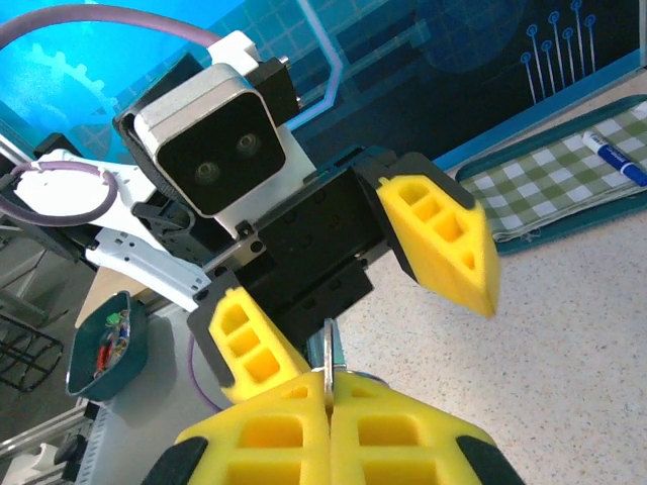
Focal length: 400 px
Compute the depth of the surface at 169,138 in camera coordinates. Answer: Maybe 12.8 cm.
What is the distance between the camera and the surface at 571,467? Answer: I'd say 37.0 cm.
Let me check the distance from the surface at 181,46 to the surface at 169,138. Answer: It's about 58.0 cm.
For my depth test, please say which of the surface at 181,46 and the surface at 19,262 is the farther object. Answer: The surface at 19,262, I'd say.
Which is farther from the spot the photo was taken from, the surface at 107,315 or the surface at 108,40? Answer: The surface at 107,315, I'd say.
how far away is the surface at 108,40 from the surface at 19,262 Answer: Looks like 399.9 cm.
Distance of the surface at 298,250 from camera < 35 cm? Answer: Yes.
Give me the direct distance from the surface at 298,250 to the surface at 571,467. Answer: Best guess: 37.2 cm.
